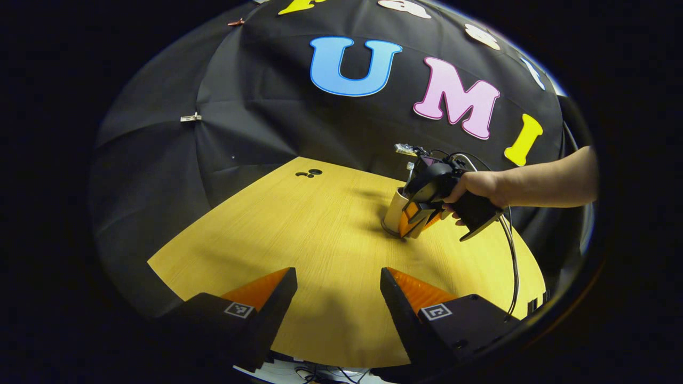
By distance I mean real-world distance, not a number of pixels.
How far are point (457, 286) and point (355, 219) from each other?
30.2 centimetres

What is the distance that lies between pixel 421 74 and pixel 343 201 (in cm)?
57.4

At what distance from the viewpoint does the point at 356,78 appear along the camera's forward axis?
457mm

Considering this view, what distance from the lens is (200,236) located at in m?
0.252

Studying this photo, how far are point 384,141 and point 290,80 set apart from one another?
465 mm

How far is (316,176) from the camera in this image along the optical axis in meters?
0.596

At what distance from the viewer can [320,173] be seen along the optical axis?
62.1 centimetres

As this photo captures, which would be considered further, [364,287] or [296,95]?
[296,95]

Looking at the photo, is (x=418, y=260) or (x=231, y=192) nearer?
(x=418, y=260)

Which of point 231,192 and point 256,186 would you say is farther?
point 231,192

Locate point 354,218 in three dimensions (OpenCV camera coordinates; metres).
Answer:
(0.031, 0.063, 0.415)

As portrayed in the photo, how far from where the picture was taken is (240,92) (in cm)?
49.8

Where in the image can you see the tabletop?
(299, 224)

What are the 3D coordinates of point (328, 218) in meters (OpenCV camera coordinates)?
(-0.029, 0.061, 0.398)

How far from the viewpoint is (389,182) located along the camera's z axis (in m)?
0.663

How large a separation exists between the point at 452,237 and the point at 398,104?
521 mm

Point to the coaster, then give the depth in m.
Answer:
(388, 225), 0.397 m

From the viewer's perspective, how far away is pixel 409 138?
58.0 cm

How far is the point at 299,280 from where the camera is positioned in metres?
0.233
